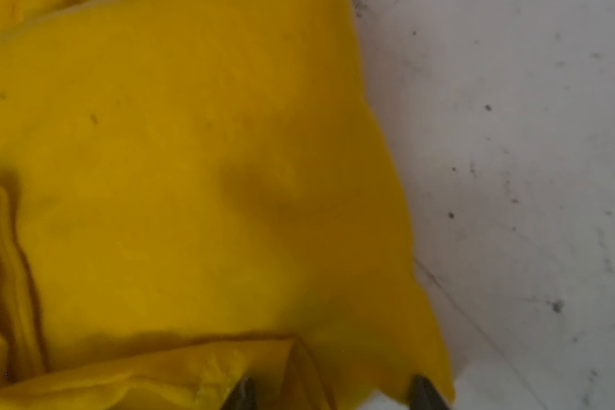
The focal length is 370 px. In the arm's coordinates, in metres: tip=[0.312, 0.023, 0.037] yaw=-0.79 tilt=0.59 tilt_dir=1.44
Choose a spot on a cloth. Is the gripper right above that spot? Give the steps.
Cloth: pixel (109, 222)
Where the gripper would land: (327, 400)
Error right in the picture ≈ -0.051 m
Error up in the picture ≈ 0.042 m
Picture right, in the arm's axes = (cos(yaw), sin(yaw)) = (cos(-0.79), sin(-0.79)) = (0.704, -0.710)
Picture up, in the arm's axes = (-sin(yaw), cos(yaw)) = (0.710, 0.704)
Move = error right × picture right + error up × picture up = -0.051 × (0.704, -0.710) + 0.042 × (0.710, 0.704) = (-0.006, 0.066) m
New position = tip + move = (0.312, 0.023) + (-0.006, 0.066) = (0.306, 0.089) m
Distance to move = √((-0.006)² + 0.066²) = 0.066 m
Lined up (within 0.02 m)? 0.066 ≥ 0.02, so no
